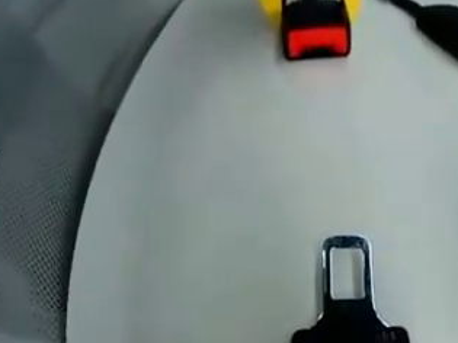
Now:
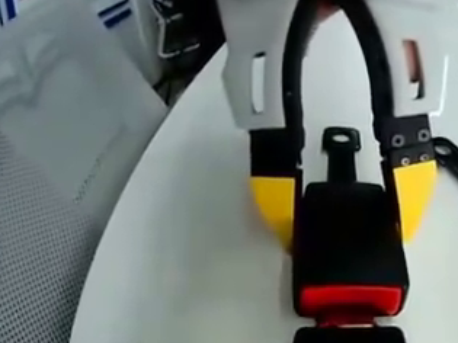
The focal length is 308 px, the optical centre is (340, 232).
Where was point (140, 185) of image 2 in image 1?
[169, 31]
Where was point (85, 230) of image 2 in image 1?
[124, 66]
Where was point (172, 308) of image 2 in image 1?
[199, 73]
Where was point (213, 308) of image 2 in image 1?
[227, 66]
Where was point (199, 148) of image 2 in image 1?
[213, 7]
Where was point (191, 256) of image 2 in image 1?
[212, 49]
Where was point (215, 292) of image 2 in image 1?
[230, 59]
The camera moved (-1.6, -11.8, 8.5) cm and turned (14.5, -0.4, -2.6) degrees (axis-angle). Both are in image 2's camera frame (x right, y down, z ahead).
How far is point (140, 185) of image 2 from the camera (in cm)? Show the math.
Match in image 1: (169, 31)
Lens distortion: too large to triangulate
Estimated depth: about 20.1 cm
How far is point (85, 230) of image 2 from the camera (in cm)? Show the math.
Match in image 1: (124, 66)
Lens distortion: too large to triangulate
Estimated depth: about 18.0 cm
